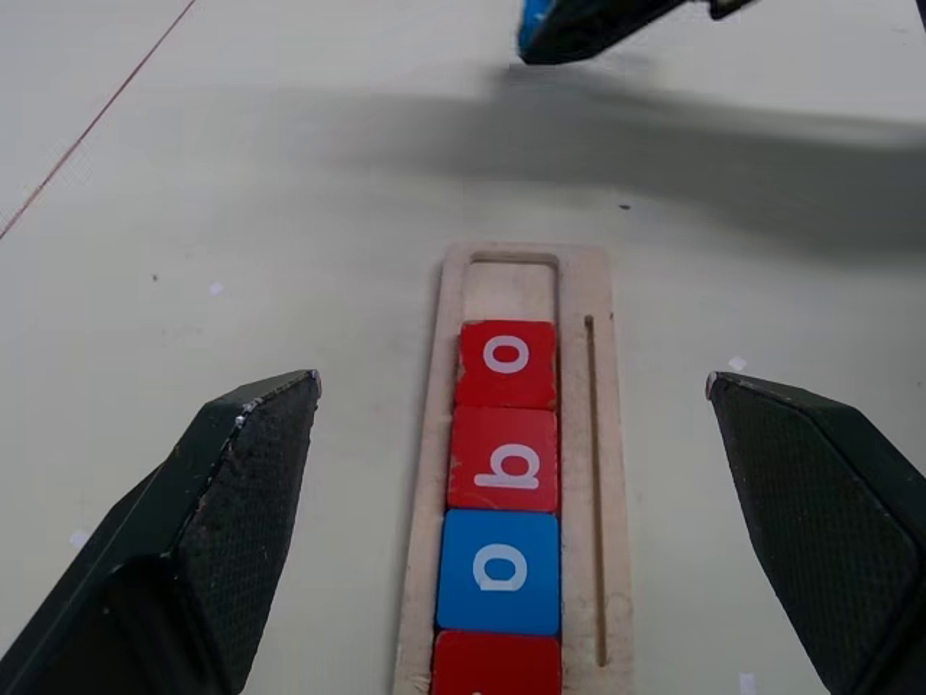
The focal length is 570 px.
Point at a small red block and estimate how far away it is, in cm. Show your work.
Position in the image: (473, 662)
Endpoints: (434, 663), (560, 663)
Apparent size = 560 - 434 = 126 px
Physical size ~ 3.0 cm
Depth = focal length * physical size / apparent size = 570 * 3.0 / 126 = 13.6 cm
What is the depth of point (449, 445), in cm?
17.3
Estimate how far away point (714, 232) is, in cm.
21.5
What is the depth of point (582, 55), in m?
0.236
